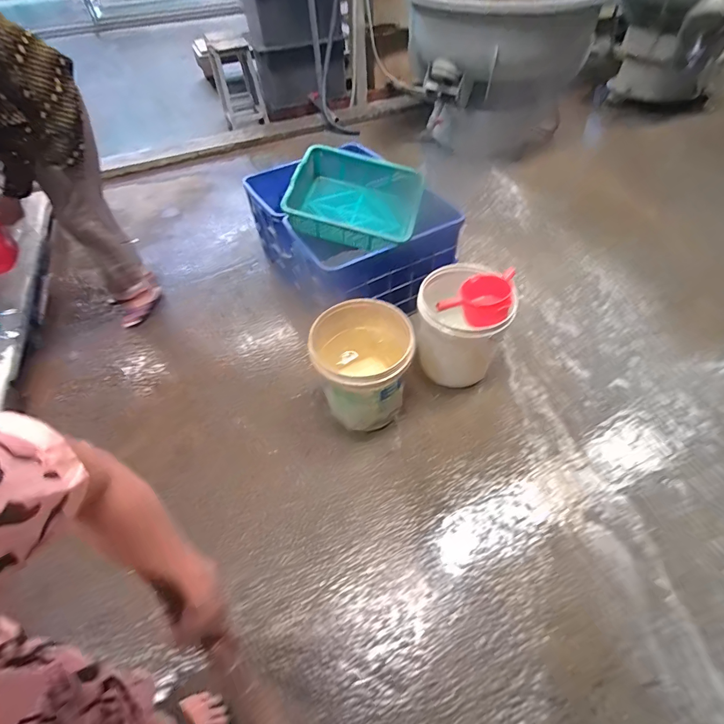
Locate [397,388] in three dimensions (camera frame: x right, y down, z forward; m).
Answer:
(0.111, 0.083, 1.196)

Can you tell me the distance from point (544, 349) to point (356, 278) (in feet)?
2.599

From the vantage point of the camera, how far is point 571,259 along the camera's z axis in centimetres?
188.7

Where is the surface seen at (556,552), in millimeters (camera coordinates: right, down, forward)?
(536, 526, 1058)

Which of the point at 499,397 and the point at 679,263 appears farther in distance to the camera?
the point at 679,263

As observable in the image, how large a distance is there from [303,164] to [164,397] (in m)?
1.066

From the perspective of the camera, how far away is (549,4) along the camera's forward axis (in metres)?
1.868

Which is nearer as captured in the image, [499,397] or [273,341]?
[499,397]

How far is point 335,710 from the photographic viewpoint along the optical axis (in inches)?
34.89

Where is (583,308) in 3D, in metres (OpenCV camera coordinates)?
(0.955, -0.233, 1.652)

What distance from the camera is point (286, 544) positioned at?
3.616 feet

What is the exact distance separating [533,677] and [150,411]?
1.409m

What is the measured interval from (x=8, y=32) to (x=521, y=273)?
194.6 centimetres

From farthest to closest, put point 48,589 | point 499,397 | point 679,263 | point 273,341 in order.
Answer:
point 679,263, point 273,341, point 499,397, point 48,589

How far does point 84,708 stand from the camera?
61.5 centimetres

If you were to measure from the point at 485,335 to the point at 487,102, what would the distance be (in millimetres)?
1951

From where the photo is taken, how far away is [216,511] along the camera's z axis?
1168 millimetres

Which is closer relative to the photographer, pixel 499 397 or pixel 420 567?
pixel 420 567

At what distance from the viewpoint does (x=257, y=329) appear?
1.640 metres

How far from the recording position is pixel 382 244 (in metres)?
1.389

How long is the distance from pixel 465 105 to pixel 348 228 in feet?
5.369

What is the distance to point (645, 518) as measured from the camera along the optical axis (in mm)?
1089

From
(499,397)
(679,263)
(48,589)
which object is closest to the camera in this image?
(48,589)
